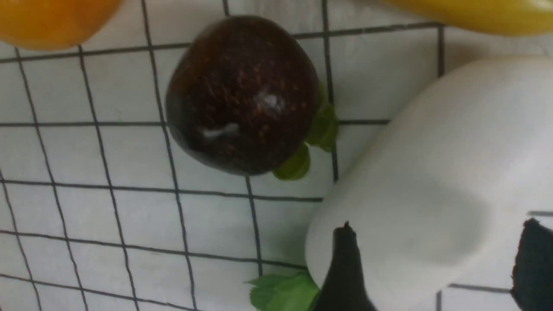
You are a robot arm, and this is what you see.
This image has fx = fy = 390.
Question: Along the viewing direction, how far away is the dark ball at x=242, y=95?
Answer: about 13.6 cm

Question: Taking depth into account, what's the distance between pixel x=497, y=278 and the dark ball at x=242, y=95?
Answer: about 15.2 cm

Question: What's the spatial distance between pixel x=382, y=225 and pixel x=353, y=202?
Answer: about 1.5 cm

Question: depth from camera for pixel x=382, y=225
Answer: about 15.3 cm

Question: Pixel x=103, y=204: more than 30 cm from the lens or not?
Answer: no

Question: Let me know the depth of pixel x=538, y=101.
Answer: about 13.7 cm

